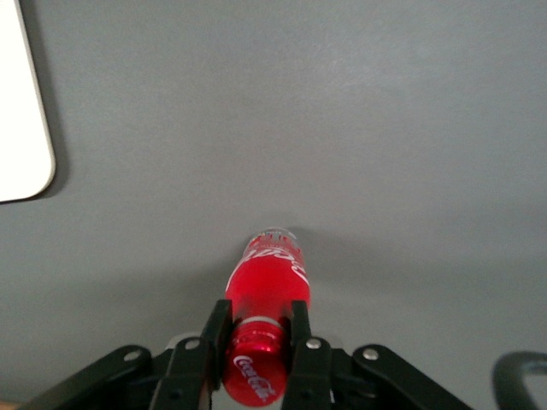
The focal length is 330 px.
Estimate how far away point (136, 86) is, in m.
0.312
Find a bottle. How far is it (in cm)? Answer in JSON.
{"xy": [268, 274], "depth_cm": 17.4}
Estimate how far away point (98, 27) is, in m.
0.304
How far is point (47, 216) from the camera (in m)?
0.326
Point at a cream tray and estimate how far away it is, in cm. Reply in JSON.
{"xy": [21, 128], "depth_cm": 31.1}
